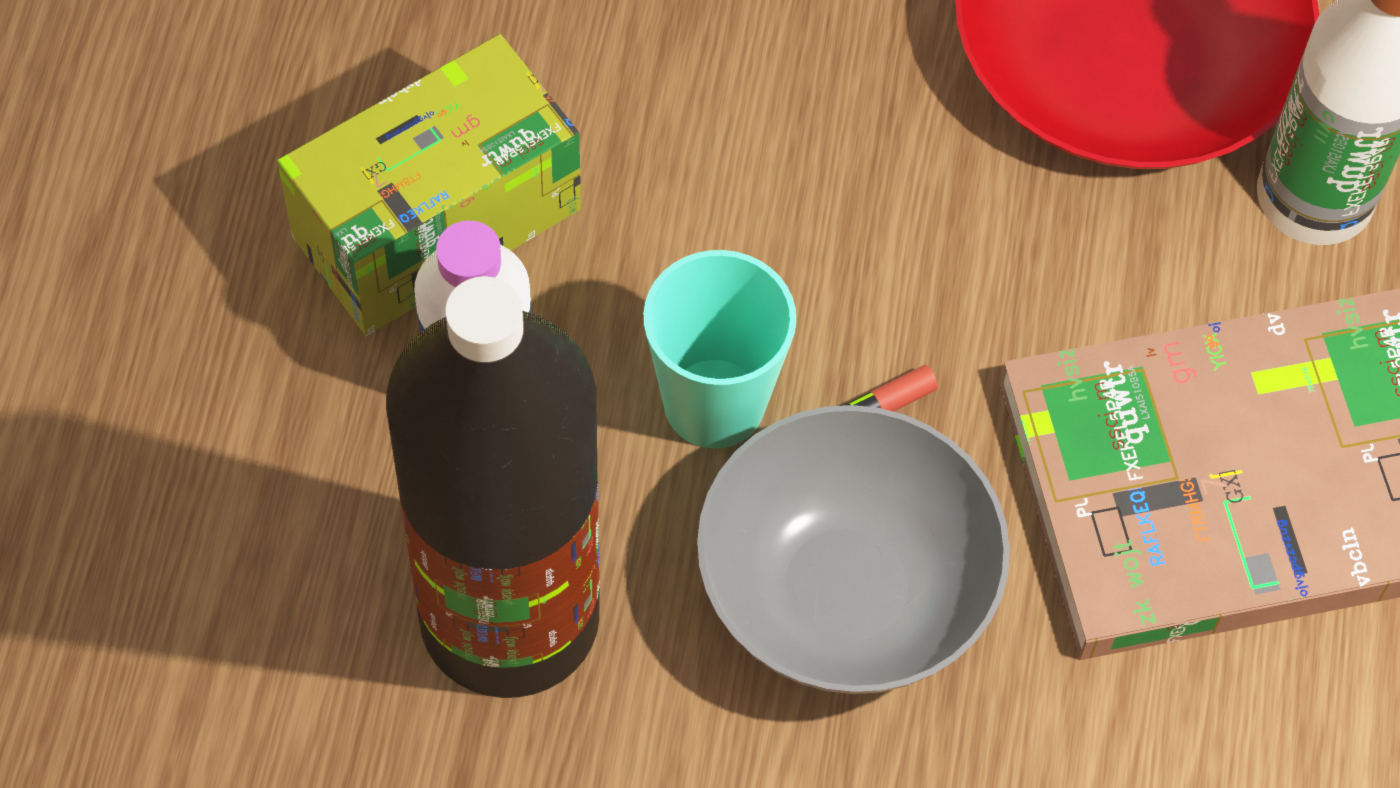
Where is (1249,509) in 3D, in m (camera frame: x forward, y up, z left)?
(1.473, -0.057, -0.269)

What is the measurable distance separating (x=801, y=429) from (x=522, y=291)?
0.152 metres

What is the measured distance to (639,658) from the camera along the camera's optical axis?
1456 millimetres

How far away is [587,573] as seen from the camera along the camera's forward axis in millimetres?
1371

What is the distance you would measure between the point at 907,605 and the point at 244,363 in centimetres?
35.6

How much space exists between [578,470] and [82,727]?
32.3 cm

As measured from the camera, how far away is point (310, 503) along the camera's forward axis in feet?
4.883

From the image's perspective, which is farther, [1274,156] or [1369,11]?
[1274,156]

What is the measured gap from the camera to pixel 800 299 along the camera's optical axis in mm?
1547

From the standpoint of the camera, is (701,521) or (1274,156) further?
(1274,156)

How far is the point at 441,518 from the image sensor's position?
4.173ft

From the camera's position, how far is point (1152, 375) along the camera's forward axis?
4.938ft

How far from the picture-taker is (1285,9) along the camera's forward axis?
5.253ft

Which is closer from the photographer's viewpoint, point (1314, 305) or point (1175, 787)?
point (1175, 787)

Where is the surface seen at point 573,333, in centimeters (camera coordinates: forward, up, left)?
(153.5, 3.1, 6.4)

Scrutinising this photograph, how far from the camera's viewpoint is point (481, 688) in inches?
56.62

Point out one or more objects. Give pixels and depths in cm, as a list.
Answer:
- bottle (498, 491): 123.7 cm
- box (430, 177): 148.4 cm

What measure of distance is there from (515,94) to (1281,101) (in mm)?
400
